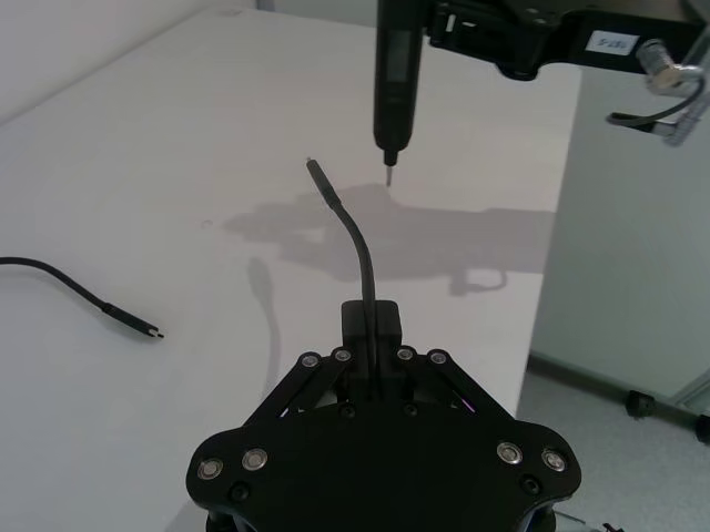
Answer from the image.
- camera-to-spot at <256, 213> distance: 35.2 cm
- distance camera to the spot at <468, 481>: 9.2 cm
- farther item, the spot at <312, 511> vs the spot at <696, 374>: the spot at <696, 374>
- camera depth of the spot at <394, 297>: 29.4 cm
- lens-to-spot at <213, 112> distance: 46.5 cm
- the spot at <632, 435> depth value: 118.0 cm
